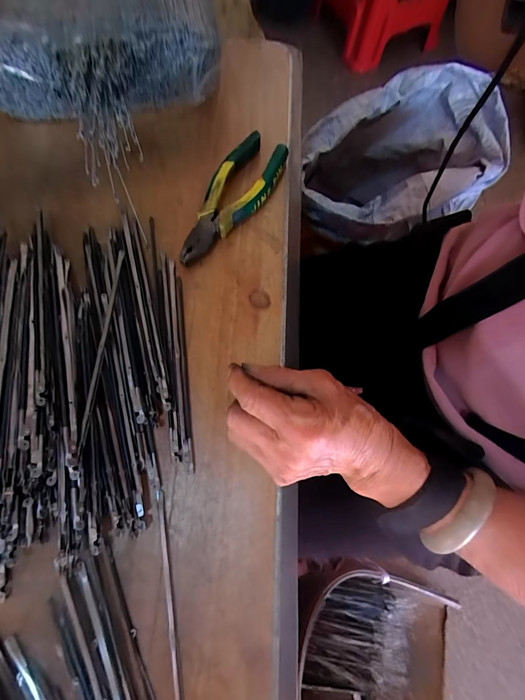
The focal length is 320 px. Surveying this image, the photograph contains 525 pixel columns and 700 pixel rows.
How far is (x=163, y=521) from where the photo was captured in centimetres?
24.0

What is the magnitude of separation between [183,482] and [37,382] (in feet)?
0.429

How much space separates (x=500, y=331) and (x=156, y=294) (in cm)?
29.7

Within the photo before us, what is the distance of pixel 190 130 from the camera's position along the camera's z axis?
1.153 feet

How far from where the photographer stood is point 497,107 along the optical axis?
23.63 inches

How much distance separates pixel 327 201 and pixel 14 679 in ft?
2.129

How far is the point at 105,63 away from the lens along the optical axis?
28.7 cm

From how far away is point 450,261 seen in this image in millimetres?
342

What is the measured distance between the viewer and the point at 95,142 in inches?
11.28

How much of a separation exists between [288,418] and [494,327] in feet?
0.670

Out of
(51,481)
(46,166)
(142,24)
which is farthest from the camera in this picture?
(46,166)

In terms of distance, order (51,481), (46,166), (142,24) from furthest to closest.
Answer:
(46,166)
(142,24)
(51,481)

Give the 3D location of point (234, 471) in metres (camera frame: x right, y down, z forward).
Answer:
(-0.022, 0.097, 0.253)

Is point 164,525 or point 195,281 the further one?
point 195,281

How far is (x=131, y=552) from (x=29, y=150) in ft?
1.320

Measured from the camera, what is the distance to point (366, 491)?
0.791ft

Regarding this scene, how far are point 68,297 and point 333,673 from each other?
894 mm

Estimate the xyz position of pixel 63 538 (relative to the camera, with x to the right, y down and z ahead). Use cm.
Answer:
(-14.0, 13.3, 22.6)

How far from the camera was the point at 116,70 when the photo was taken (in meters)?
0.285

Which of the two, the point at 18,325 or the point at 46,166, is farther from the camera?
the point at 46,166

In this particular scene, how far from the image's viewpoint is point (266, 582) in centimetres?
23.1

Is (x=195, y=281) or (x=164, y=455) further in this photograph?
(x=195, y=281)

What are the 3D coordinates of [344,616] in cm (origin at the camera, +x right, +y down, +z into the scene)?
(18.0, 59.0, 70.3)
